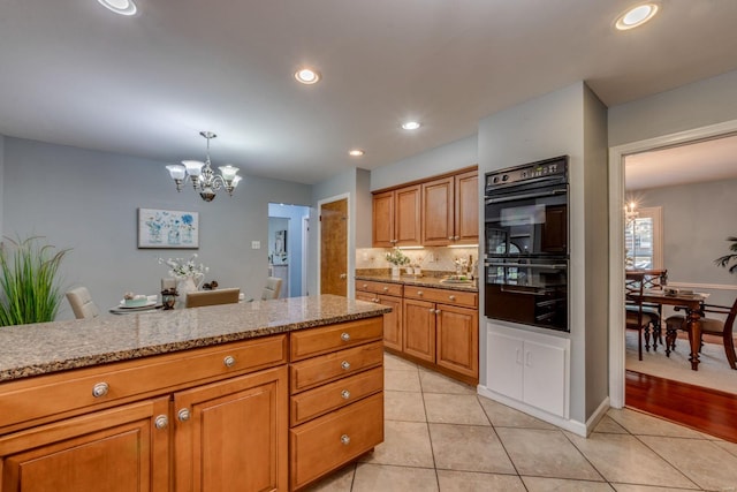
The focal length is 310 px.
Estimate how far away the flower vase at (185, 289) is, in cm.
292.6
